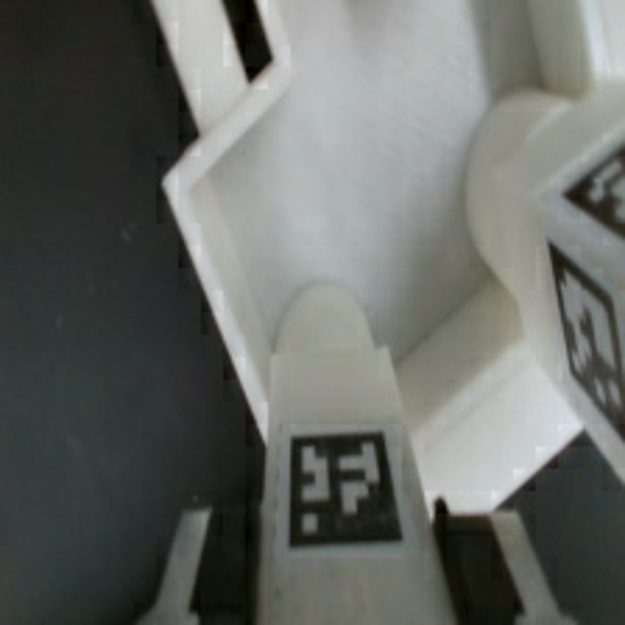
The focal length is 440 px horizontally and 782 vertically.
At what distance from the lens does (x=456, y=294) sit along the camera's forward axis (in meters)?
0.146

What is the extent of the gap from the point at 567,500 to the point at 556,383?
72mm

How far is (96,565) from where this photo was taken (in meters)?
0.157

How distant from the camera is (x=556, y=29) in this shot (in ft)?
0.393

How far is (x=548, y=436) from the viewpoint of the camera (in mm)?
127

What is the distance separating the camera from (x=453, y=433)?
12.6 cm

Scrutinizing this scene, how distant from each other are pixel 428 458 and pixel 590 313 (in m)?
0.053

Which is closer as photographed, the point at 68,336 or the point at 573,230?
the point at 573,230

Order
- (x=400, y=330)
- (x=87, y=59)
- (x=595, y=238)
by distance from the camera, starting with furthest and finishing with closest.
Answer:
1. (x=400, y=330)
2. (x=87, y=59)
3. (x=595, y=238)

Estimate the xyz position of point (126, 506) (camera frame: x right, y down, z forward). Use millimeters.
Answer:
(-66, 39, 153)

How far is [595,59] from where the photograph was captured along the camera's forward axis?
0.110 metres

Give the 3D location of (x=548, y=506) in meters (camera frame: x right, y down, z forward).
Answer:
(0.086, 0.042, 0.165)

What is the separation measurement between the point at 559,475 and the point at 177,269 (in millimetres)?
141

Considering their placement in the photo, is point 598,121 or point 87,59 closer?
point 598,121

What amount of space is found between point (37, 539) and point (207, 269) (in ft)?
0.316

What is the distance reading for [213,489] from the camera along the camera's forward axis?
0.505 ft

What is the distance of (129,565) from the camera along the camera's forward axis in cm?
15.8

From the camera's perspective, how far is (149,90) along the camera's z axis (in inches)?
5.02

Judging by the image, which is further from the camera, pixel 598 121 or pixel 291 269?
pixel 291 269

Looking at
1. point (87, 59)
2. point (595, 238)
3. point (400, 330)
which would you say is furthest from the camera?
point (400, 330)

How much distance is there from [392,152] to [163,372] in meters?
0.083

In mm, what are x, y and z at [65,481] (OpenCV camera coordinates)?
(-85, 33, 149)

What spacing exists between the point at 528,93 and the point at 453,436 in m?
0.060
